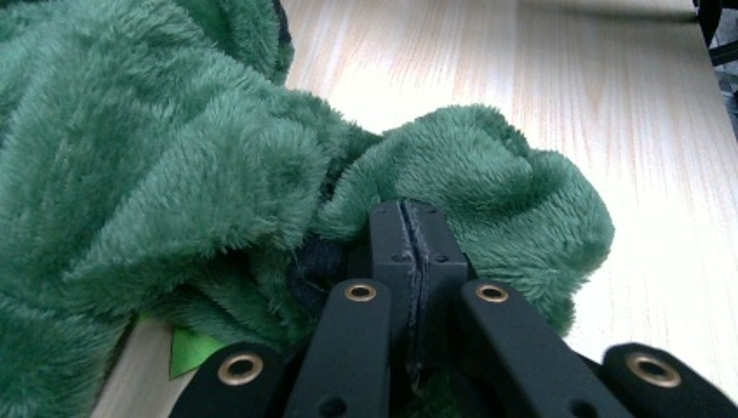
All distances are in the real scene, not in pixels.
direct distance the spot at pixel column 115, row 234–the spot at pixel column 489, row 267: 9 cm.
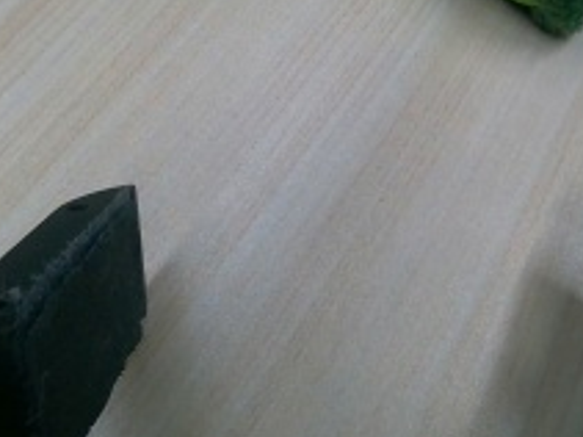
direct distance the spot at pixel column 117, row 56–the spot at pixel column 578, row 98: 10 cm.
